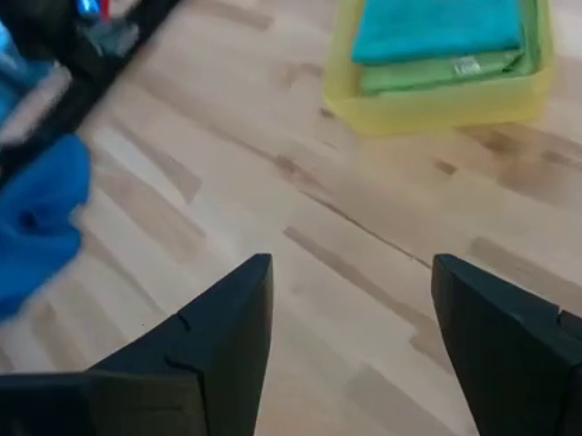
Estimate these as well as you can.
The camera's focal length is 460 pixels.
The blue cloth @ column 417, row 24 left of the hand? Reply YES or NO.
NO
Right or left — which way should the gripper go to line up with the green towel @ column 412, row 76?
right
